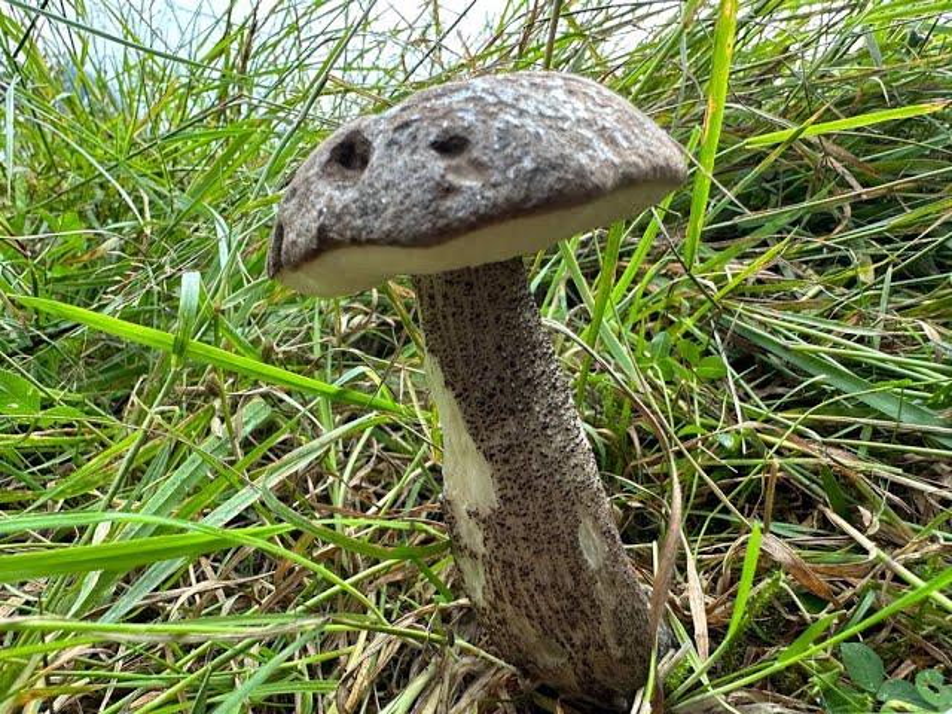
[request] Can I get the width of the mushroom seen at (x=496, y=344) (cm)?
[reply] About 9 cm
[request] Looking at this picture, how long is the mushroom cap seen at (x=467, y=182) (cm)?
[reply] About 8 cm
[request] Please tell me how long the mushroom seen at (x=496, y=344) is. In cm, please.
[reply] About 14 cm
